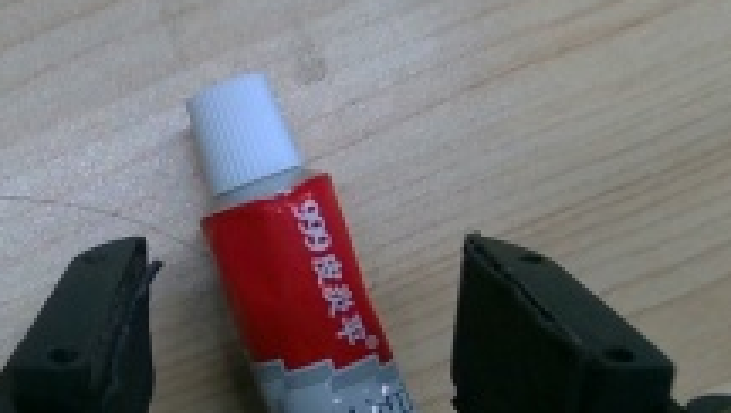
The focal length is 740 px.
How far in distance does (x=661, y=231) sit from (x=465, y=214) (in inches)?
1.48

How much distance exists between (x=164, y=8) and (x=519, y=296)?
0.265 feet

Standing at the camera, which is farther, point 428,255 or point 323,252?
point 428,255

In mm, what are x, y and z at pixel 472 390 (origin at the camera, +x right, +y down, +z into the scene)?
(14, 25, 101)

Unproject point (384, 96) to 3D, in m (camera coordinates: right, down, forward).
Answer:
(0.003, -0.020, 0.136)

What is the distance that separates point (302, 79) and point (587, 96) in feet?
0.174

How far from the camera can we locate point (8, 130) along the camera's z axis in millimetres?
118

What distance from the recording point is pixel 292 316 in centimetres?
10.8

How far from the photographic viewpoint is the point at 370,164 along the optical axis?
0.134 metres

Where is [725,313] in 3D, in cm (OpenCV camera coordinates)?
(6.5, 2.0, 14.9)

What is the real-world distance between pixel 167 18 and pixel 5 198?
0.042 metres

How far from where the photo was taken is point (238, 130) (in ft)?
0.368

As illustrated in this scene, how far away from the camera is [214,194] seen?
11.3 centimetres

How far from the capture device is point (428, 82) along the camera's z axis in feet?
0.456

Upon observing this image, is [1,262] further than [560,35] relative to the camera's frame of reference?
No

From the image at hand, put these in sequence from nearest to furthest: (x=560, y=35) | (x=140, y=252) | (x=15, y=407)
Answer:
(x=15, y=407) < (x=140, y=252) < (x=560, y=35)

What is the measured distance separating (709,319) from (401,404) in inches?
2.68

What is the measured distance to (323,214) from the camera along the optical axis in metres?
0.110

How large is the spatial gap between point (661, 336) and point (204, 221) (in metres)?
0.088

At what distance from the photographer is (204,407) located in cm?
12.1

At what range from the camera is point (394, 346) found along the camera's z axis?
131mm

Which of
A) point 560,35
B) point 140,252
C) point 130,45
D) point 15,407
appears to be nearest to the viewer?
point 15,407

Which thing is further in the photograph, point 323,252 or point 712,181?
point 712,181
